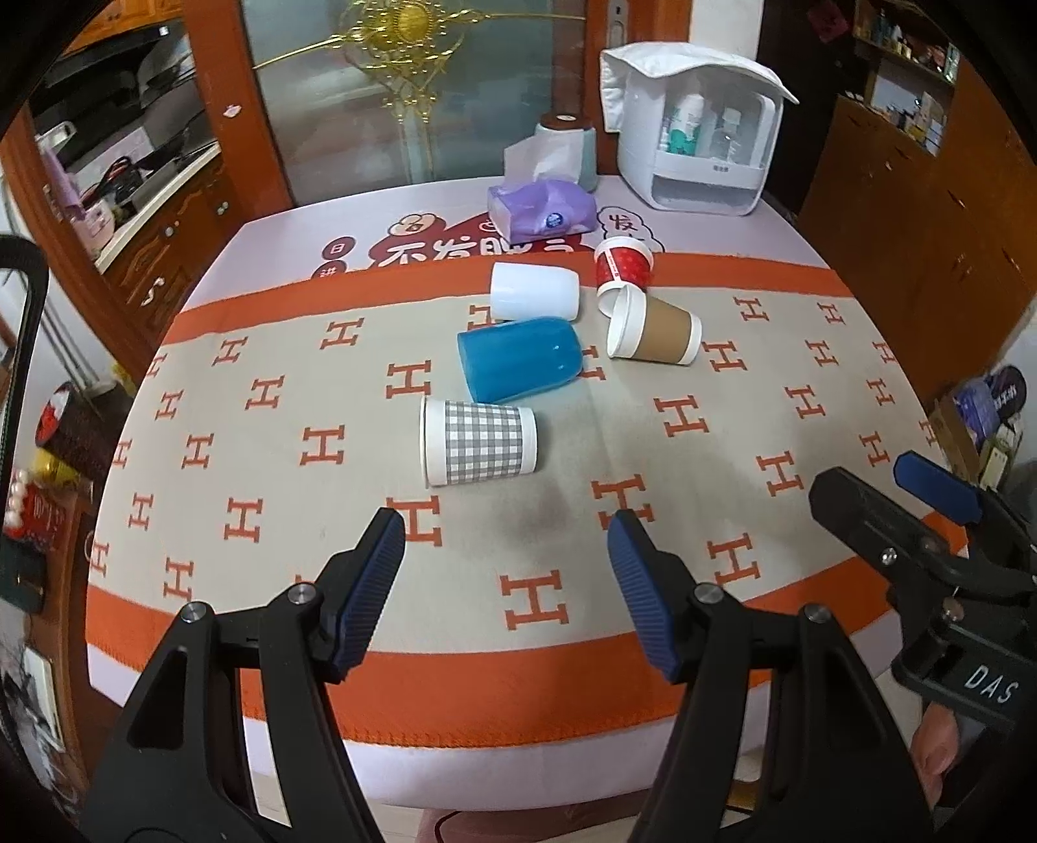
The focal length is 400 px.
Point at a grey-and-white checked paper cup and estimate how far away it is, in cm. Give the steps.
Pixel: (477, 441)
Edges: (419, 441), (537, 441)
Size in the image = 537 − 419 = 118 px
Real size ≈ 9.0 cm
Depth = focal length × real size / size in the image = 400 × 9.0 / 118 = 30.5 cm
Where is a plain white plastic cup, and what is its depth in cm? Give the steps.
Pixel: (535, 290)
Edges: (490, 291), (579, 291)
Size in the image = 579 − 490 = 89 px
Real size ≈ 9.5 cm
Depth = focal length × real size / size in the image = 400 × 9.5 / 89 = 42.7 cm
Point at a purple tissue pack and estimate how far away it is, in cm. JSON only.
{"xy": [540, 208], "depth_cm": 51.0}
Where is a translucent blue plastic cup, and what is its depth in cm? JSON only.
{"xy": [518, 356], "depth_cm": 35.1}
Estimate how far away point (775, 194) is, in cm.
212.8
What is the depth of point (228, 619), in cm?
6.8
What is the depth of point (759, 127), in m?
0.45
